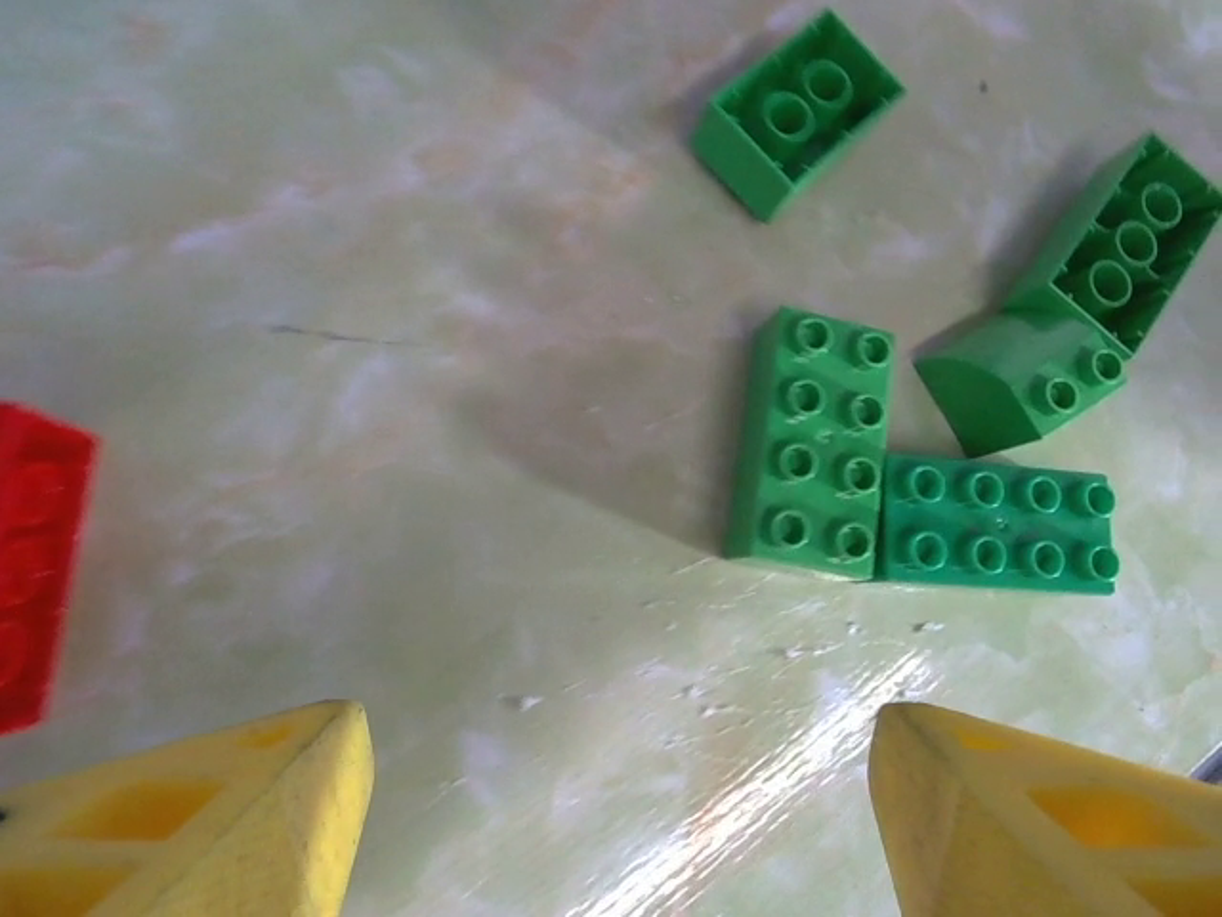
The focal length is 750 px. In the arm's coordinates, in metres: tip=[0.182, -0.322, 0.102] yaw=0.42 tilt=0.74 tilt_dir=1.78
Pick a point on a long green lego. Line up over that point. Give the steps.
Long green lego: at (808, 497)
Where the gripper would land: (549, 657)
Error right in the image ≈ 0.059 m
Error up in the image ≈ 0.038 m
Image right, in the arm's axes = (cos(yaw), sin(yaw)) = (cos(0.42), sin(0.42)) = (0.913, 0.408)
Image up, in the arm's axes = (-sin(yaw), cos(yaw)) = (-0.408, 0.913)
Move = error right · image right + error up · image up = 0.059 · (0.913, 0.408) + 0.038 · (-0.408, 0.913) = (0.038, 0.059) m
Goal = tip + move = (0.182, -0.322) + (0.038, 0.059) = (0.220, -0.263) m
Distance to move = √(0.038² + 0.059²) = 0.070 m
Already lined up (within 0.02 m)? 0.070 ≥ 0.02, so no
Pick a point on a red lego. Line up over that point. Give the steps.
Red lego: at (48, 457)
Where the gripper would land: (549, 657)
Error right in the image ≈ -0.107 m
Error up in the image ≈ 0.040 m
Image right, in the arm's axes = (cos(yaw), sin(yaw)) = (cos(0.42), sin(0.42)) = (0.913, 0.408)
Image up, in the arm's axes = (-sin(yaw), cos(yaw)) = (-0.408, 0.913)
Move = error right · image right + error up · image up = -0.107 · (0.913, 0.408) + 0.040 · (-0.408, 0.913) = (-0.114, -0.007) m
Goal = tip + move = (0.182, -0.322) + (-0.114, -0.007) = (0.068, -0.329) m
Distance to move = √((-0.114)² + (-0.007)²) = 0.114 m
Already lined up (within 0.02 m)? 0.114 ≥ 0.02, so no
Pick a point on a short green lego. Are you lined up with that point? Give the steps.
Short green lego: at (965, 524)
Where the gripper would land: (549, 657)
Error right in the image ≈ 0.101 m
Error up in the image ≈ 0.034 m
Image right, in the arm's axes = (cos(yaw), sin(yaw)) = (cos(0.42), sin(0.42)) = (0.913, 0.408)
Image up, in the arm's axes = (-sin(yaw), cos(yaw)) = (-0.408, 0.913)
Move = error right · image right + error up · image up = 0.101 · (0.913, 0.408) + 0.034 · (-0.408, 0.913) = (0.078, 0.072) m
Goal = tip + move = (0.182, -0.322) + (0.078, 0.072) = (0.260, -0.250) m
Distance to move = √(0.078² + 0.072²) = 0.106 m
Lined up (within 0.02 m)? 0.106 ≥ 0.02, so no
